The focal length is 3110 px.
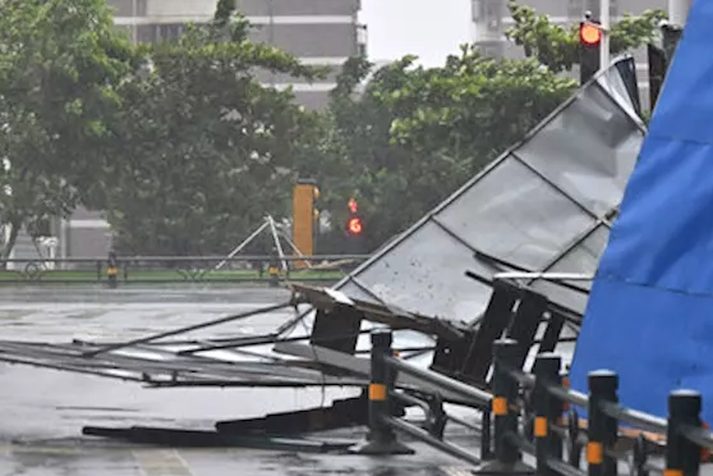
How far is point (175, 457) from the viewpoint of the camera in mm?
24206

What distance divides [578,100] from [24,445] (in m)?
6.04

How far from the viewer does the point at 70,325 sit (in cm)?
5095

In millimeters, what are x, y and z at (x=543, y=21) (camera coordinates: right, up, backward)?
(3953, 4578, -66132)

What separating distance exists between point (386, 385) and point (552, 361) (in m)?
4.76

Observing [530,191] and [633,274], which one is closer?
[633,274]

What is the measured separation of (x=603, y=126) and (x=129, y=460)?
19.9ft

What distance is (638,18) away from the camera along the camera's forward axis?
71194 millimetres

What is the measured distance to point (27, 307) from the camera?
61507mm

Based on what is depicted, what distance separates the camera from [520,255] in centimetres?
2689

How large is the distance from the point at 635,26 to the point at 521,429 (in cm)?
4791

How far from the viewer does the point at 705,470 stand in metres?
21.9

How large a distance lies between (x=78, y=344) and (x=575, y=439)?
21.5ft

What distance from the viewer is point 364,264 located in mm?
27001

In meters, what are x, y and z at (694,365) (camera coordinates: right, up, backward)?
(2.29, -0.86, -21.15)

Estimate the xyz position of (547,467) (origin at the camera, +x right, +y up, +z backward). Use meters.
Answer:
(1.23, -1.48, -20.06)

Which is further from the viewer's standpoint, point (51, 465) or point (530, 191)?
point (530, 191)

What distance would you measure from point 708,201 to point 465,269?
18.7 ft

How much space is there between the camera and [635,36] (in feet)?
226

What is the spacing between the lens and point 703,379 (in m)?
20.9
